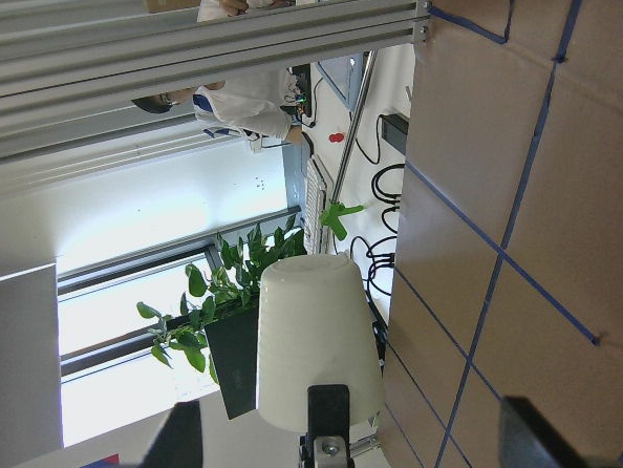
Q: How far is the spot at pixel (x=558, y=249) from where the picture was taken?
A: 0.533 m
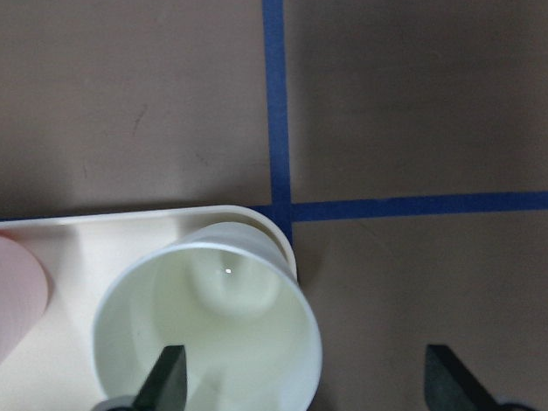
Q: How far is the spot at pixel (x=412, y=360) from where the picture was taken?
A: 0.225 m
